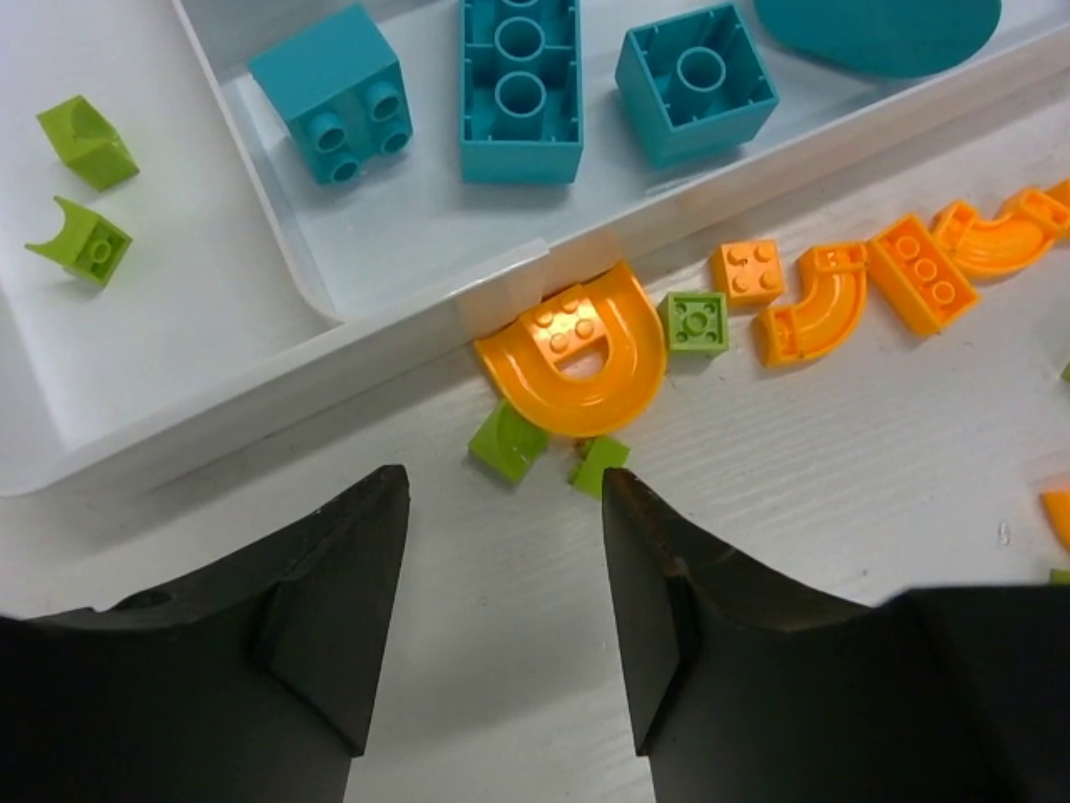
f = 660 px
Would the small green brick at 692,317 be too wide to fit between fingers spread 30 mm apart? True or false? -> False
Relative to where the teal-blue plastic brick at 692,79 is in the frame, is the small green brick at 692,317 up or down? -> down
